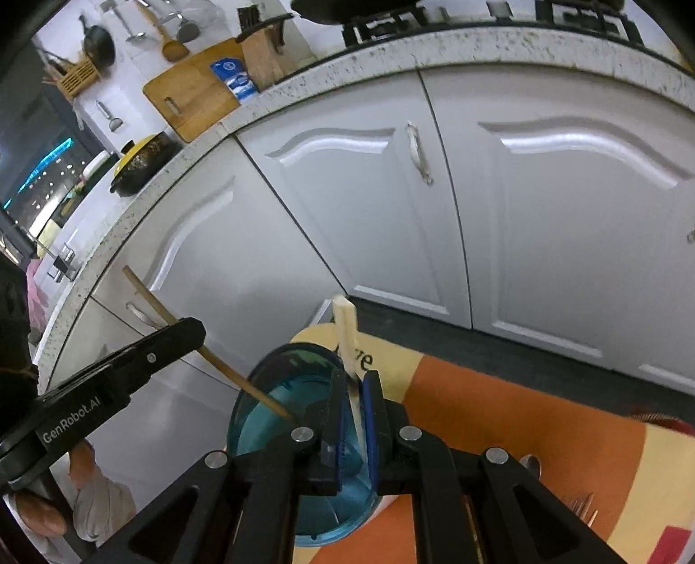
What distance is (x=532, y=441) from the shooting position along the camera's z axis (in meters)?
0.172

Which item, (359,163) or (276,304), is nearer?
(359,163)

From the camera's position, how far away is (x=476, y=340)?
724 mm

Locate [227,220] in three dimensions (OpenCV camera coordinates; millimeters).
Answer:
(-276, -148, 595)

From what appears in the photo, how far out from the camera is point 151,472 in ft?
1.541

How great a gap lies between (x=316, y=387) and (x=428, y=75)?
14.51 inches

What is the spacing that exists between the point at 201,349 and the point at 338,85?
0.370 meters

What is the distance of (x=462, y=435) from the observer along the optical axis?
8.10 inches

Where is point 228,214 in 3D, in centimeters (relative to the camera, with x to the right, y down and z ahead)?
(-27.5, -16.2, 59.5)

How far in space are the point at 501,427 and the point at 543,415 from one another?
0.139ft

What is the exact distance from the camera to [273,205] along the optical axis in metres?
0.690

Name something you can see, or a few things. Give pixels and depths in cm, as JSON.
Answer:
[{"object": "blue translucent cup", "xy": [267, 426], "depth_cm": 17.9}, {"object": "cream-handled utensil", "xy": [347, 332], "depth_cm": 10.0}]

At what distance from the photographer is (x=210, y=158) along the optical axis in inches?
20.48

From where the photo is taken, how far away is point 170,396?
527 mm

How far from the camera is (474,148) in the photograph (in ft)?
1.067

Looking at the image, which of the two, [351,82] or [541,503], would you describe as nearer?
[541,503]

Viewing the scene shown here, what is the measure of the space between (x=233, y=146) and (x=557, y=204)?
648 millimetres

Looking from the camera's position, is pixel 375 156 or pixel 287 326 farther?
pixel 287 326
